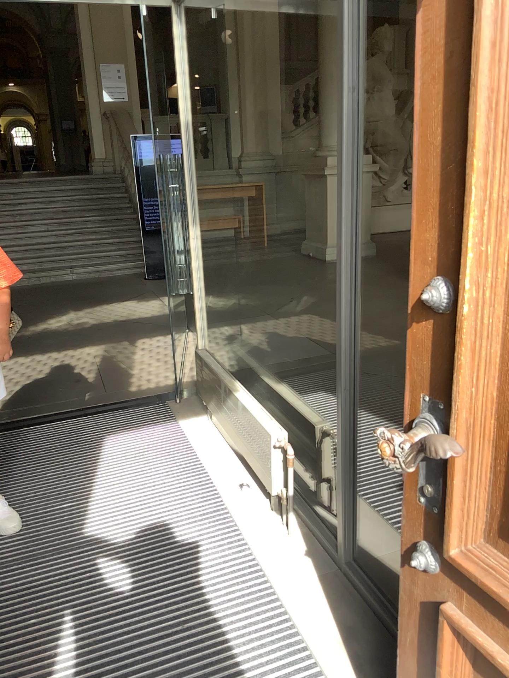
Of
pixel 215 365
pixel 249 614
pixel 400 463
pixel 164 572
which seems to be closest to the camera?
pixel 400 463

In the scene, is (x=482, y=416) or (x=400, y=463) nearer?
(x=482, y=416)

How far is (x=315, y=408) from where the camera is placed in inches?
132

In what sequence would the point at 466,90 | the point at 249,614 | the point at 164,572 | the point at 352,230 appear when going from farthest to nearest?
the point at 164,572 > the point at 249,614 > the point at 352,230 > the point at 466,90

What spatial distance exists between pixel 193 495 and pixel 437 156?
2054mm

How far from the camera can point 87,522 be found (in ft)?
7.91

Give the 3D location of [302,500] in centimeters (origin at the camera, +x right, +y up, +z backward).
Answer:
(21, -73, -242)

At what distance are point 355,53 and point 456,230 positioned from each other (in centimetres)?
89

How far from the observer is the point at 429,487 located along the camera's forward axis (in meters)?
1.06

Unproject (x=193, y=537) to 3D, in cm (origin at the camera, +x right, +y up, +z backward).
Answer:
(-24, -84, -229)

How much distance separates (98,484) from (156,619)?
946mm

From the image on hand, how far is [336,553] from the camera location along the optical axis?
204cm

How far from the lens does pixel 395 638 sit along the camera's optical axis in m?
1.61

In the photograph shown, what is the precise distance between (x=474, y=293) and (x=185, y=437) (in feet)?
8.16

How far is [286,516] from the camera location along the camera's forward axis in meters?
2.36

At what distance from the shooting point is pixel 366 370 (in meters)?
3.94

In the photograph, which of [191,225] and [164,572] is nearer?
[164,572]

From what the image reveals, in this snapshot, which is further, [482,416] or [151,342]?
[151,342]

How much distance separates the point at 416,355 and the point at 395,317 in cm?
402

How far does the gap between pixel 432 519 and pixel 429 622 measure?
220 mm

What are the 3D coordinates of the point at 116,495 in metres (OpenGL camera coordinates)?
(-0.63, -0.76, -2.61)

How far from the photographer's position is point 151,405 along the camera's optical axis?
3.59 m

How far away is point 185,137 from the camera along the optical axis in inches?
126
